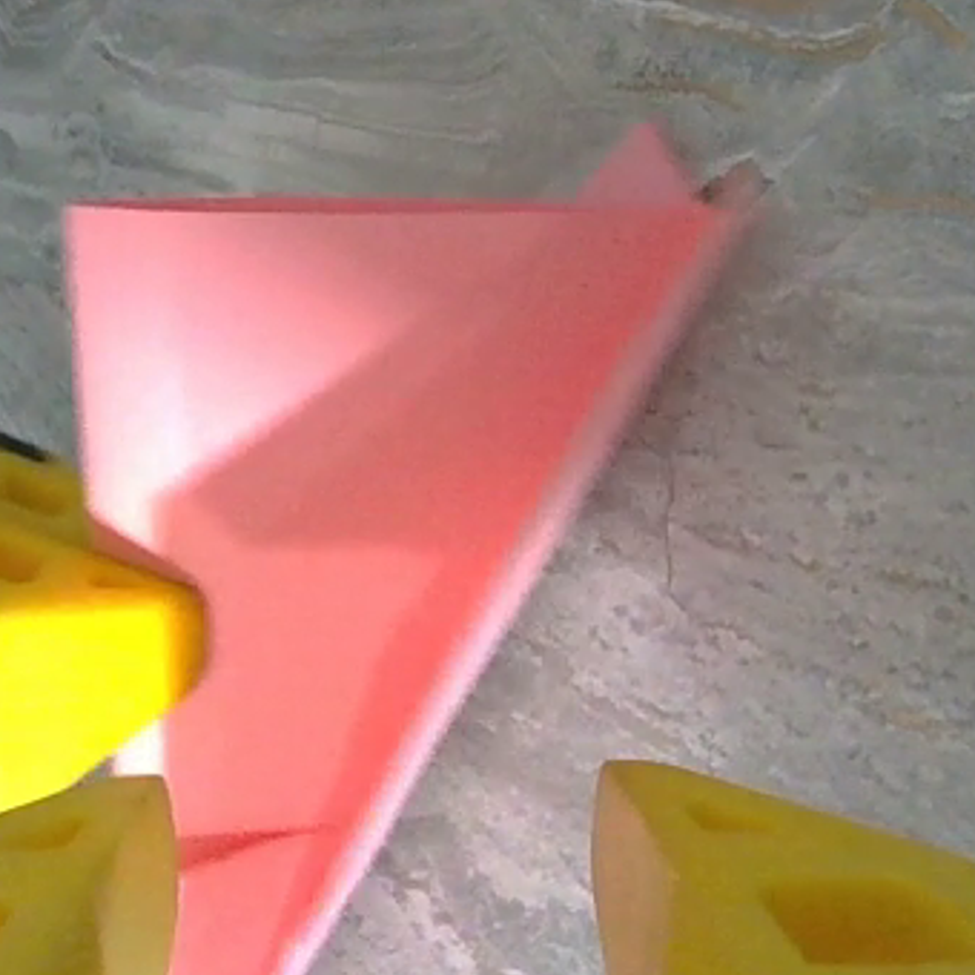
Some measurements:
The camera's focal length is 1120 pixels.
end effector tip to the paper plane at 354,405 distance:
6 centimetres.
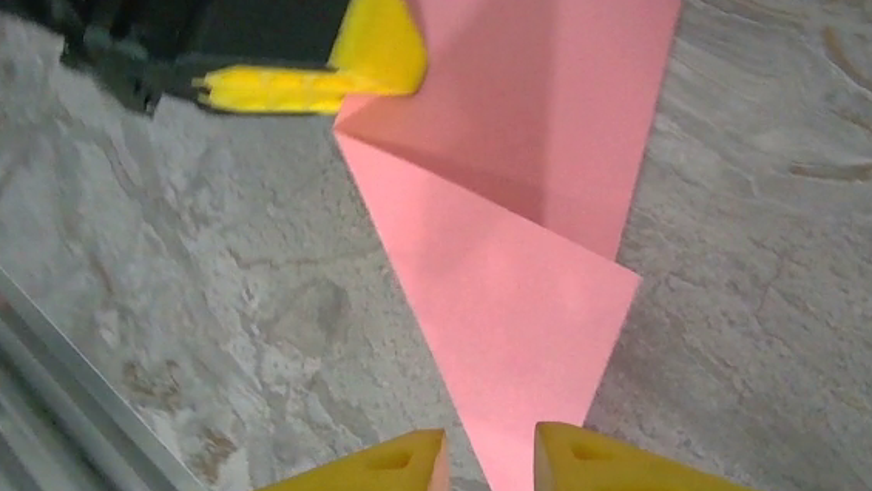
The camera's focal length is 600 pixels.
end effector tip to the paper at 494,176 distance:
12 centimetres.
